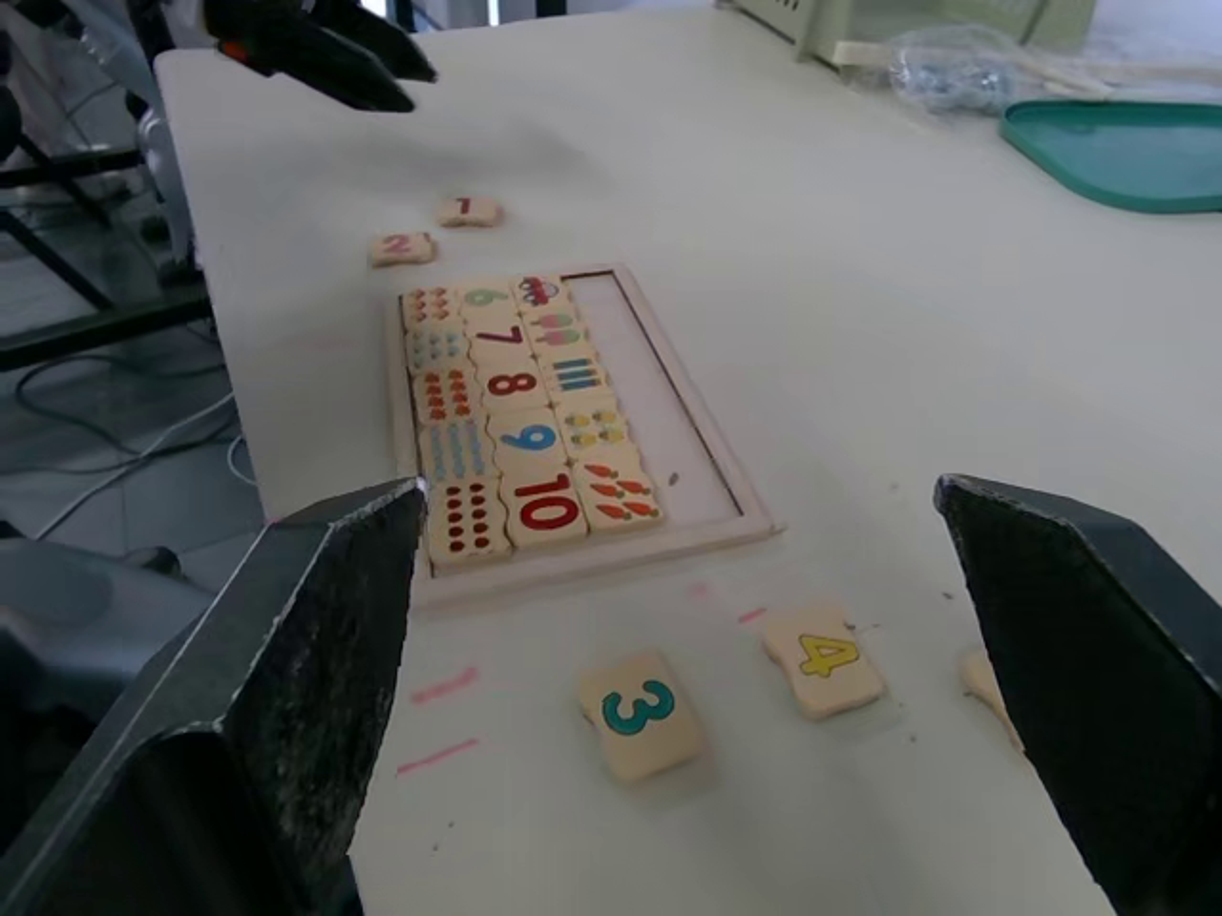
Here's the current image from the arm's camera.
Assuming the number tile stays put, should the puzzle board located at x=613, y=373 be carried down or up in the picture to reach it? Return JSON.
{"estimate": "down"}

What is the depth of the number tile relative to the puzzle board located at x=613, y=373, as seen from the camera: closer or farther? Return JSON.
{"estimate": "closer"}

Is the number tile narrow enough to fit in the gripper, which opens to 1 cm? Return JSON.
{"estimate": false}

